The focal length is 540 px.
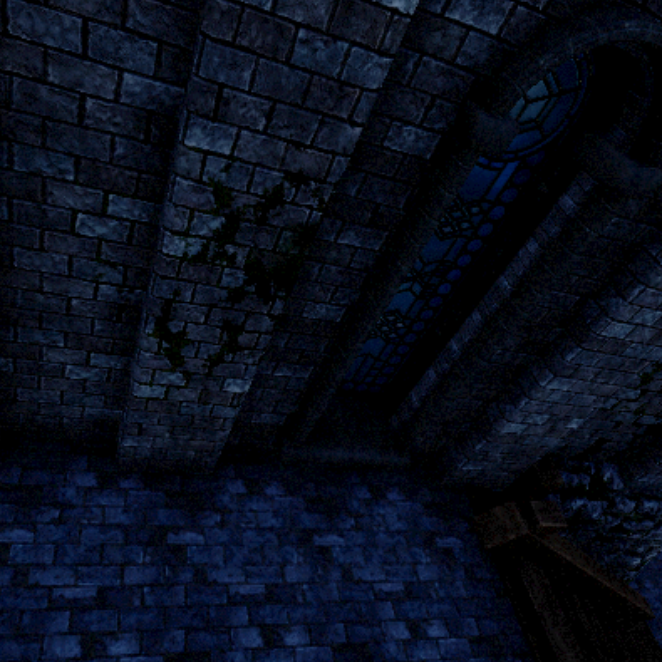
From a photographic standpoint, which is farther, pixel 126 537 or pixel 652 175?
pixel 126 537

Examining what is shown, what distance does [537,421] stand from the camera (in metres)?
5.92

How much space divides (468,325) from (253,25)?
326 cm

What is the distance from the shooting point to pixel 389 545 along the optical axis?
5696mm

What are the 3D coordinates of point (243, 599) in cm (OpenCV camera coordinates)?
(-80, 246, 464)

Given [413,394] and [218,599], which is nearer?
[218,599]

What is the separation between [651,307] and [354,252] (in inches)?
106

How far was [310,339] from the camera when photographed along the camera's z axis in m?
4.74

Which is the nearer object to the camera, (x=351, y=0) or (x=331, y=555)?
(x=351, y=0)

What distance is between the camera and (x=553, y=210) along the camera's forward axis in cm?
445

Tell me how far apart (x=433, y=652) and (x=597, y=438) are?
141 inches

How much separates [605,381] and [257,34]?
465cm

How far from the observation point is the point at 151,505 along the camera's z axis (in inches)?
194

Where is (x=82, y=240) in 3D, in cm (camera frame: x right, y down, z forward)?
(-172, -61, 360)

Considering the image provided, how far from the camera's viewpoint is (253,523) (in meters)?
5.23

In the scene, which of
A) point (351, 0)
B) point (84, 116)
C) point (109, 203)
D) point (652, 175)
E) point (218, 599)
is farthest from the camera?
point (218, 599)

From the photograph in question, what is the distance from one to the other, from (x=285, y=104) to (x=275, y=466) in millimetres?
3961

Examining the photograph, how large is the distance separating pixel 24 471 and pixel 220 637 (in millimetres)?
2353

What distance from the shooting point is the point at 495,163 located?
4.45 meters

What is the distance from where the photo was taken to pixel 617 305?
488cm

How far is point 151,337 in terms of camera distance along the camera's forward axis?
395 cm

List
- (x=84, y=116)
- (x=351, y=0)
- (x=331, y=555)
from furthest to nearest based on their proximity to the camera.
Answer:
(x=331, y=555), (x=84, y=116), (x=351, y=0)

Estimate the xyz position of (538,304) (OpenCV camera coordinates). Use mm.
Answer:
(1671, -192, 4615)
